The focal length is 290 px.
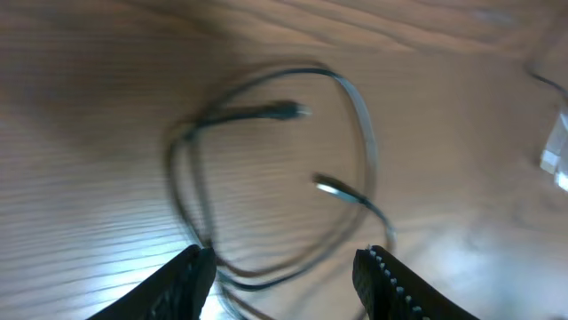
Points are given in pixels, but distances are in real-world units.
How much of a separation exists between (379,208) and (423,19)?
7.61 inches

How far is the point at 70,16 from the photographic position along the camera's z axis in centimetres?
16.1

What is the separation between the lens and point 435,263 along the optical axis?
0.991 feet

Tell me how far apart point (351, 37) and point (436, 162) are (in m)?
0.155

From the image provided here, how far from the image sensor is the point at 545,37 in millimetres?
389

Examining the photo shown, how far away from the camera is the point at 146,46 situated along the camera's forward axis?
0.585 feet

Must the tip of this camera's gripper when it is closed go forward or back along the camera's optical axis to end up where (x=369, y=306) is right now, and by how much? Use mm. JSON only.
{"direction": "back", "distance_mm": 23}

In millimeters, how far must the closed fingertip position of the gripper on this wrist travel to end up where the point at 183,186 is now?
117

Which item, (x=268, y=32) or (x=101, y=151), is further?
(x=268, y=32)

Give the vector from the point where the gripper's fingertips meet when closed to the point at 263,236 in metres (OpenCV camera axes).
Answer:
(-0.016, 0.023, 0.120)

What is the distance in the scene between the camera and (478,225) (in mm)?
334

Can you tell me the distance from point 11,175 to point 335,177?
20.8cm

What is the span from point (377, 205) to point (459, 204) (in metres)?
0.120

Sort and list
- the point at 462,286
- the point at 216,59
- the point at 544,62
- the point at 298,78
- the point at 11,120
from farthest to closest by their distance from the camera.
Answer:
the point at 544,62
the point at 462,286
the point at 298,78
the point at 216,59
the point at 11,120

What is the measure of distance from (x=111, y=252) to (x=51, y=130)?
0.077 meters

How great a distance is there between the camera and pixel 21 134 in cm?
15.3

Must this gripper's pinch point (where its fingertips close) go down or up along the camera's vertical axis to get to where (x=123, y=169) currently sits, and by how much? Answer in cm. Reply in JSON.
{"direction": "up", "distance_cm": 2.8}

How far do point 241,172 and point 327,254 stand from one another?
0.335 ft

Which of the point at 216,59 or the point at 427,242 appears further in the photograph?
the point at 427,242

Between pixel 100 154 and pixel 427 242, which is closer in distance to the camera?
pixel 100 154

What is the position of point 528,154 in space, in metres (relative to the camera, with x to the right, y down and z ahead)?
(0.321, -0.008, 0.378)

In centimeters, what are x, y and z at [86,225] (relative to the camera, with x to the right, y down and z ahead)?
(-11.7, 3.8, 16.7)

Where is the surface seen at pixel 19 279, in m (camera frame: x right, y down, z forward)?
(-0.144, 0.064, 0.154)

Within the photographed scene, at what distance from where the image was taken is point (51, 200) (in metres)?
0.159

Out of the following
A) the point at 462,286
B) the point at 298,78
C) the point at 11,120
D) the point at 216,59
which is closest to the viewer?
the point at 11,120

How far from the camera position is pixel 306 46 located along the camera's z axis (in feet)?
0.748

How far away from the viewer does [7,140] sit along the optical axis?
0.151m
